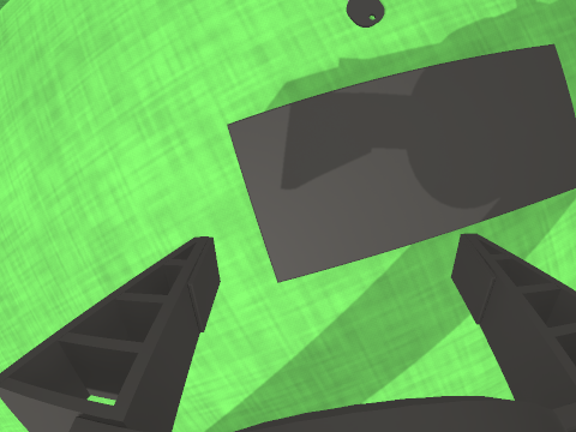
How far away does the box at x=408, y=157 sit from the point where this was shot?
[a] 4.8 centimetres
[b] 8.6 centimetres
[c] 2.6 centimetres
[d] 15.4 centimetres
[d]
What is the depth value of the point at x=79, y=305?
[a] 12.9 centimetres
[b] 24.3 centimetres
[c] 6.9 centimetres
[b]
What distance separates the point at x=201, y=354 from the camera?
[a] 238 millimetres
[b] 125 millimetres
[a]
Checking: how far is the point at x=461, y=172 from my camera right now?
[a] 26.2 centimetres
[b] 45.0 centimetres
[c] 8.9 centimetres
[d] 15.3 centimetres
[d]
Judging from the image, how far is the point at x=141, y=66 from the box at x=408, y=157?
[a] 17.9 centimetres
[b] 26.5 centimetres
[a]
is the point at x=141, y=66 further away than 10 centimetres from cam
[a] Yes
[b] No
[a]
